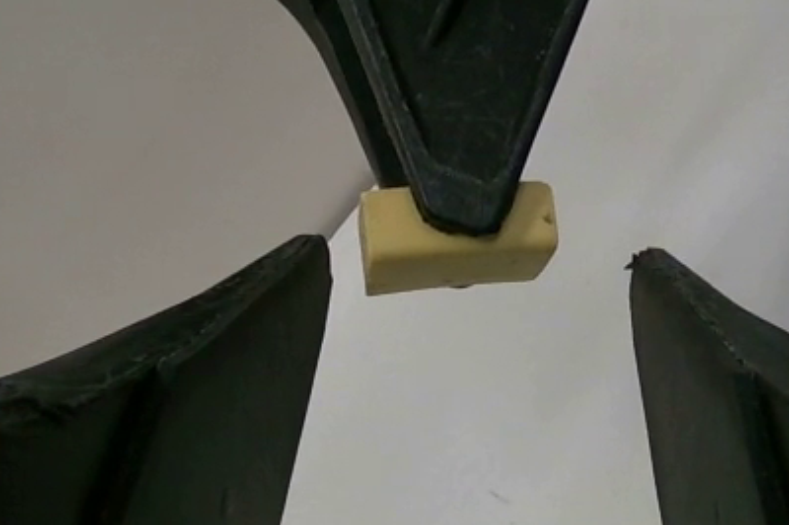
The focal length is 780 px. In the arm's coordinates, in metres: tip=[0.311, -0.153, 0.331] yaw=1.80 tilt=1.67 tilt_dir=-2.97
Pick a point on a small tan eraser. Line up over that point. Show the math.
Small tan eraser: pixel (409, 257)
Going straight down, the gripper lands at: (475, 263)
Error right in the picture ≈ 0.000 m
Error up in the picture ≈ -0.013 m
Picture right, in the arm's axes = (cos(yaw), sin(yaw)) = (cos(1.80), sin(1.80)) = (-0.227, 0.974)
Picture up, in the arm's axes = (-sin(yaw), cos(yaw)) = (-0.974, -0.227)
Move = error right × picture right + error up × picture up = 0.000 × (-0.227, 0.974) + (-0.013) × (-0.974, -0.227) = (0.013, 0.003) m
Goal = tip + move = (0.311, -0.153) + (0.013, 0.003) = (0.324, -0.150) m
Distance to move = √(0.013² + 0.003²) = 0.013 m
Already lined up (within 0.02 m)? 0.013 < 0.02, so yes
